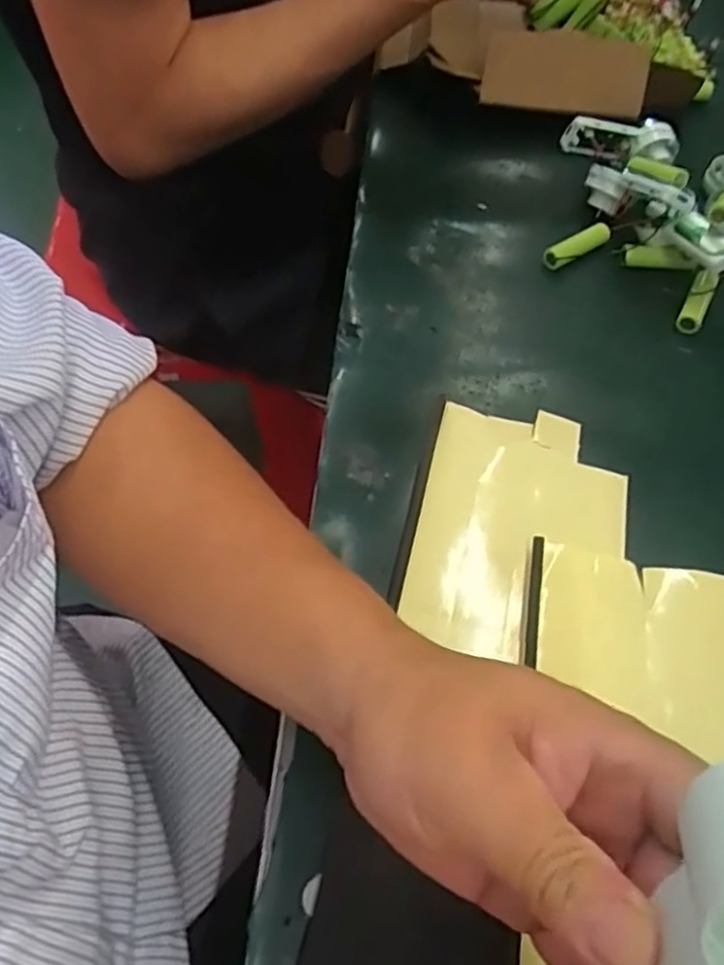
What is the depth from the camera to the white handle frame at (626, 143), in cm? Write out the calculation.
Edges: (559, 140), (680, 144)
Physical size across the line of sight ≈ 8.7 cm
Size in pixels = √((680 − 559)² + (144 − 140)²) = 121 px
Focal length ≈ 730 px
Distance from the camera = focal length × physical size ÷ size in pixels = 730 × 8.7 ÷ 121 = 52.5 cm
